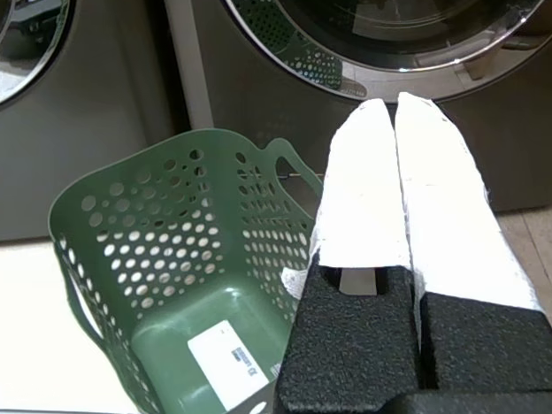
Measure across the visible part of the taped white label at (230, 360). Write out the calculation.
Actual size ≈ 6.8 cm
Endpoints: (206, 377), (247, 350)
Apparent size = √((247 - 206)² + (377 - 350)²) = 49 px
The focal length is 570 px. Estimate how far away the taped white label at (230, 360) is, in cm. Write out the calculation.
Depth = focal length · actual size / apparent size = 570 · 6.8 / 49 = 79.1 cm
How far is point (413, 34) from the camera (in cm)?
79.3
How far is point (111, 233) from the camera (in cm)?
75.8
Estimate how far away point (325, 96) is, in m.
0.84
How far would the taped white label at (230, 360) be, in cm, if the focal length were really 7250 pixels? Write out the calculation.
Depth = focal length · actual size / apparent size = 7250 · 6.8 / 49 = 1006.1 cm
